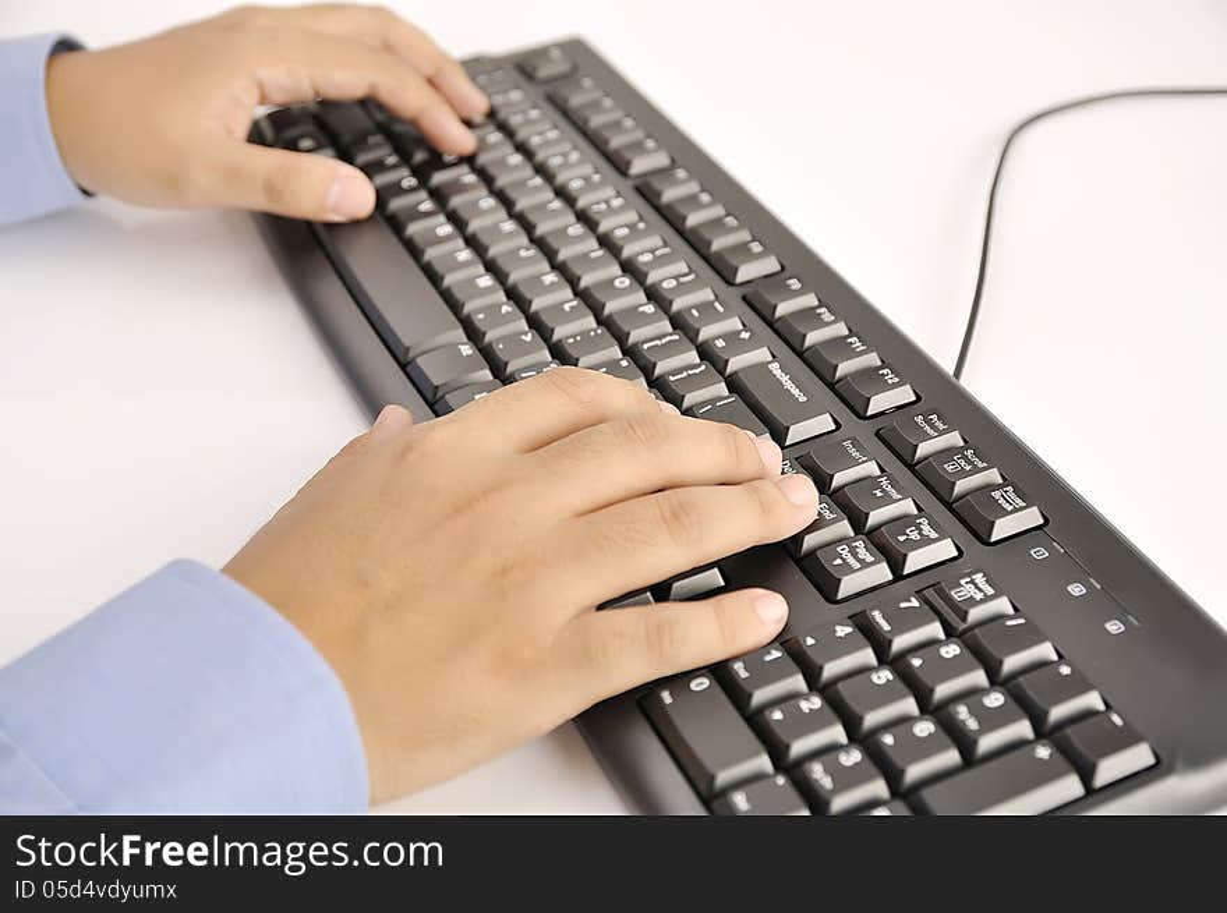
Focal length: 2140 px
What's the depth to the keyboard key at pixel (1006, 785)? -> approx. 41.0 cm
